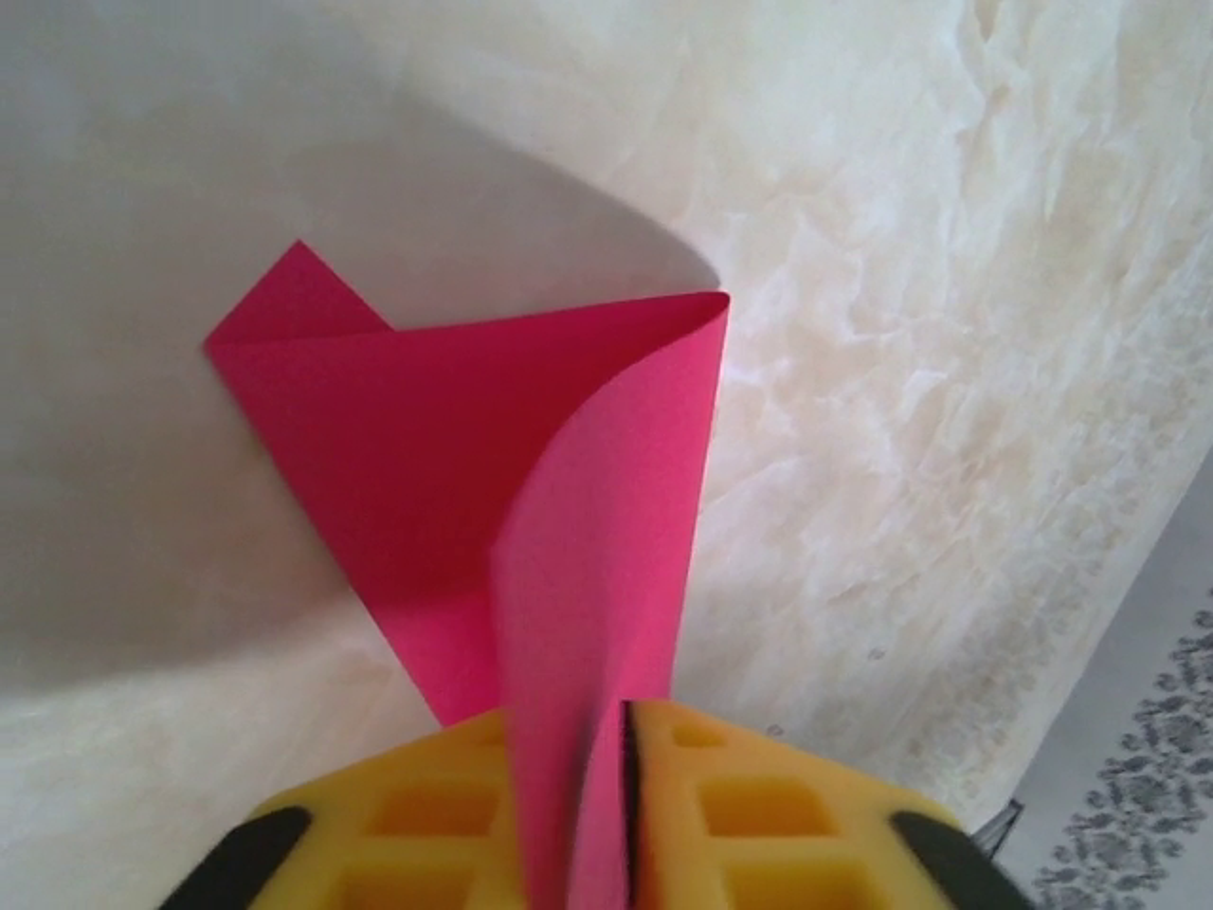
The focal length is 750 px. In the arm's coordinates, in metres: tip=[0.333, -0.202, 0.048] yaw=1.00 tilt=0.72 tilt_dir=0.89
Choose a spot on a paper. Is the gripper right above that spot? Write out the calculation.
Paper: pixel (495, 474)
Spot straight below the gripper: (484, 624)
Error right in the picture ≈ 0.003 m
Error up in the picture ≈ 0.025 m
Picture right, in the arm's axes = (cos(yaw), sin(yaw)) = (cos(1.00), sin(1.00)) = (0.540, 0.841)
Picture up, in the arm's axes = (-sin(yaw), cos(yaw)) = (-0.841, 0.540)
Move = error right · picture right + error up · picture up = 0.003 · (0.540, 0.841) + 0.025 · (-0.841, 0.540) = (-0.019, 0.016) m
Goal = tip + move = (0.333, -0.202) + (-0.019, 0.016) = (0.314, -0.186) m
Distance to move = √((-0.019)² + 0.016²) = 0.025 m
Lined up (within 0.02 m)? 0.025 ≥ 0.02, so no
